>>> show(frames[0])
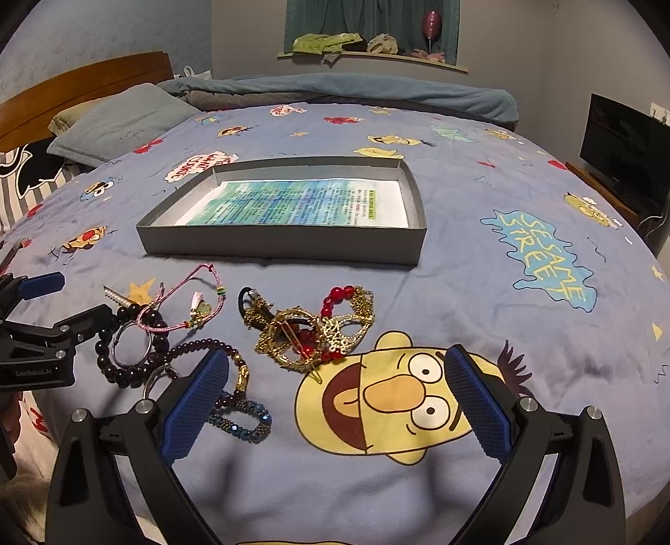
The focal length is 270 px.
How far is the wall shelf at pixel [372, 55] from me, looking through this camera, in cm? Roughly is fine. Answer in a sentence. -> The camera is separated from the wall shelf at pixel [372, 55] by 166 centimeters.
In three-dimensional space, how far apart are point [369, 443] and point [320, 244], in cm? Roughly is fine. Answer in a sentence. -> Measured in 3D, the distance from point [369, 443] to point [320, 244] is 15 centimeters.
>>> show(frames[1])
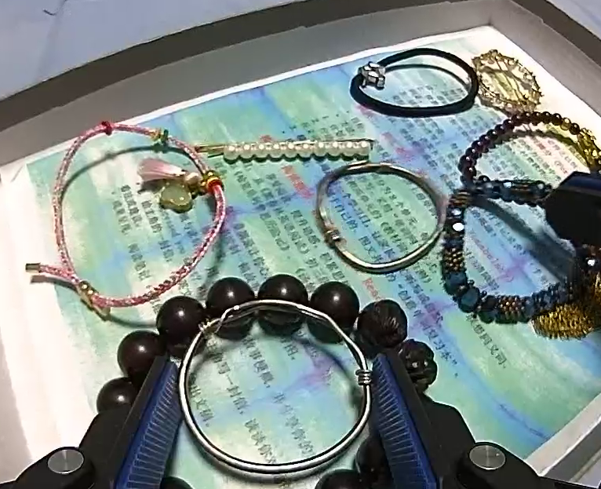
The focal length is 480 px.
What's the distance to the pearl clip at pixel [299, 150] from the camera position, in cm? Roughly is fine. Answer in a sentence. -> Relative to the camera, the pearl clip at pixel [299, 150] sits at a depth of 18 centimeters.
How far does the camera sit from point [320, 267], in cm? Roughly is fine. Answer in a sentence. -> In camera coordinates, point [320, 267] has a depth of 15 centimeters.
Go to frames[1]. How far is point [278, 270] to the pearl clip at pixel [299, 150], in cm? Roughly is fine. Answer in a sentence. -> The straight-line distance between point [278, 270] and the pearl clip at pixel [299, 150] is 5 centimeters.
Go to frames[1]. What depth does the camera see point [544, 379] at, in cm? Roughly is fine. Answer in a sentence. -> Relative to the camera, point [544, 379] sits at a depth of 13 centimeters.
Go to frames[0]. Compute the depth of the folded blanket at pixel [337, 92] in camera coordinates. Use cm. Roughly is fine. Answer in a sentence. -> The distance between the lens and the folded blanket at pixel [337, 92] is 101 centimeters.
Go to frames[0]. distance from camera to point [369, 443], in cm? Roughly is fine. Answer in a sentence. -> Point [369, 443] lies at roughly 13 centimeters from the camera.
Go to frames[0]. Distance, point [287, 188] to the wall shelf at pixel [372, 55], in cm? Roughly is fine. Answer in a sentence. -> A string stretched from point [287, 188] to the wall shelf at pixel [372, 55] would measure 216 centimeters.
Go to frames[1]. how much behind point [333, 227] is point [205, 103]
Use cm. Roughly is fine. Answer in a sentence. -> Behind point [333, 227], at a greater camera distance, sits point [205, 103], by 3 centimeters.
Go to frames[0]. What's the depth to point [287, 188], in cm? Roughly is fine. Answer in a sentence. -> From the lens, point [287, 188] is about 36 centimeters away.
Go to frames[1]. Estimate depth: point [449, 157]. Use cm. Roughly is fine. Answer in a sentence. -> The picture puts point [449, 157] at a depth of 19 centimeters.
